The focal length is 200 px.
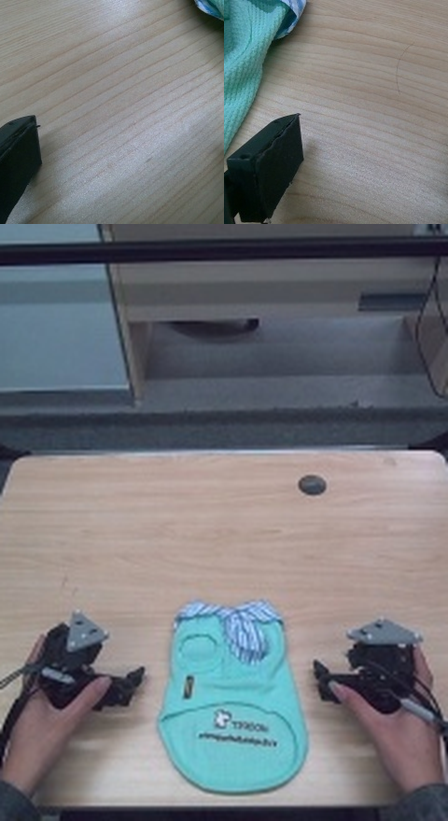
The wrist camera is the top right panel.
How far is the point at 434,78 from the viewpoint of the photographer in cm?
11.4

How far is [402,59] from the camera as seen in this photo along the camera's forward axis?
4.88 inches

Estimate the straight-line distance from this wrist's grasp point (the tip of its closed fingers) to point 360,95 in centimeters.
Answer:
2.3

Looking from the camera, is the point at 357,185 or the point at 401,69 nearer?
the point at 357,185

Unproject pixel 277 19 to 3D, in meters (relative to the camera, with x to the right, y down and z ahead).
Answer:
(-0.035, -0.057, 0.131)

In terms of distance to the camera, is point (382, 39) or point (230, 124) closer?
point (230, 124)

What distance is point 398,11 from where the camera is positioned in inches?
5.74

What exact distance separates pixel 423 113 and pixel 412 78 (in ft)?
0.080

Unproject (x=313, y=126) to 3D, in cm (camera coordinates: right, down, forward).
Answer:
(-1.2, 0.8, 11.1)

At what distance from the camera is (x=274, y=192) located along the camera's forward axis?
0.071 m

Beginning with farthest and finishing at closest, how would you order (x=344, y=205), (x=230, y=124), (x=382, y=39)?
(x=382, y=39) > (x=230, y=124) > (x=344, y=205)

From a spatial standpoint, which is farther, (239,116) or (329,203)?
(239,116)

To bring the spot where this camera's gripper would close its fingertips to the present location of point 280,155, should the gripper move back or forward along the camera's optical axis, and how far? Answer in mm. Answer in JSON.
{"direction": "back", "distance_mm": 35}

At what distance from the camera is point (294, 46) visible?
14.2cm

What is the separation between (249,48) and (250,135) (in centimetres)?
5.0

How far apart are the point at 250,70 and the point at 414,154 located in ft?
0.334

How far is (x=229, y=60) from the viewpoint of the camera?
12.4 cm

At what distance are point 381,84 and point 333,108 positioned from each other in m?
0.031

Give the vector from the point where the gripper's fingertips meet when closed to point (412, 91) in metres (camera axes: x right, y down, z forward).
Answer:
(0.017, -0.021, 0.003)

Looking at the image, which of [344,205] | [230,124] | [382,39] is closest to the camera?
[344,205]

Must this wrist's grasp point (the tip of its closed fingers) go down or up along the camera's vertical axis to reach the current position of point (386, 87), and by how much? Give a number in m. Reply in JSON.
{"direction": "up", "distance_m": 0.023}

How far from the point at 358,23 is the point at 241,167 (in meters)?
0.122

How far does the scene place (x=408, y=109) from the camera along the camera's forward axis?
0.352ft

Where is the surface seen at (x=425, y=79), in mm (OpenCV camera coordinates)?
(53, -19, 115)

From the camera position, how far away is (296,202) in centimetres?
9.5

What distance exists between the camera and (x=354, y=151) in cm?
10.1
